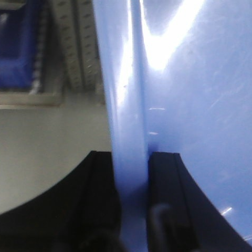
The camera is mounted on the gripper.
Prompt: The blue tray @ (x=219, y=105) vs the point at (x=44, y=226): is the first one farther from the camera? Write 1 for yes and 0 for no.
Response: 1

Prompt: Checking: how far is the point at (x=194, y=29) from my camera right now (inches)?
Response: Looks like 4.6 inches.

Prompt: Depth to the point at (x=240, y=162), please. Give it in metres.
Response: Approximately 0.160 metres.

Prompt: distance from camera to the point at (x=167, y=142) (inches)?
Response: 5.5 inches from the camera.

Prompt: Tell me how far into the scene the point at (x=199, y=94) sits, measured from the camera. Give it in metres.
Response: Around 0.129 metres.

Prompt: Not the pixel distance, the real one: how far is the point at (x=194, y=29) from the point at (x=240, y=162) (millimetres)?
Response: Close to 88 millimetres.

